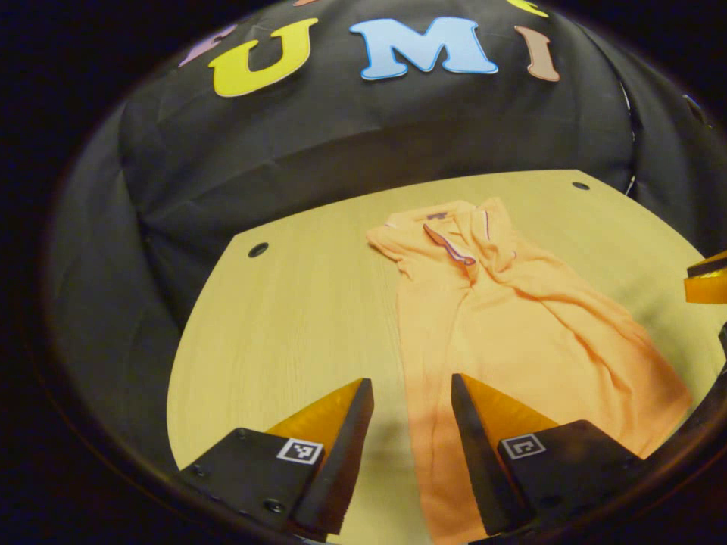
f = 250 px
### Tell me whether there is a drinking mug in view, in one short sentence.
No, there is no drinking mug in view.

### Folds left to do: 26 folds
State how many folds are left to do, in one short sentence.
There are 26 folds left to do.

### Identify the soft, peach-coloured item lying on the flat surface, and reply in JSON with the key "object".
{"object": "shirt"}

### Depth estimate for the point at (479, 136), please. Roughly is fine.
About 53 cm

### If I'm looking through this camera, how far away is the wooden table @ (286, 319)? Roughly is fine.
About 35 cm

### Farther one, the point at (413, 440) or the orange shirt @ (521, 325)?
The orange shirt @ (521, 325)

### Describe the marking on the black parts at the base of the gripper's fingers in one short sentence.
Each has a small black-and-white square marker on it.

